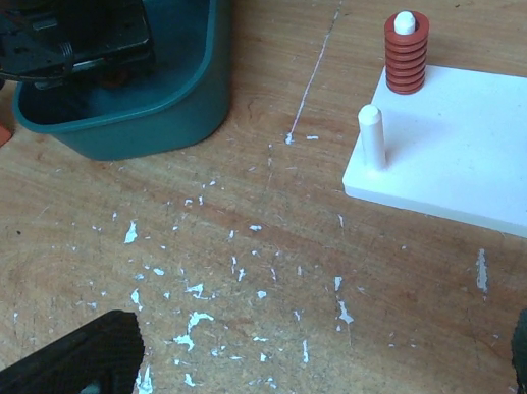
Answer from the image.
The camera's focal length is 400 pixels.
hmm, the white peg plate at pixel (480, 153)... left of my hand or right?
right
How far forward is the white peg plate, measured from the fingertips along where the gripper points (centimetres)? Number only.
18.2
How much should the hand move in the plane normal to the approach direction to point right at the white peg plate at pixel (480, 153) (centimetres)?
10.2 right, 2.5 down
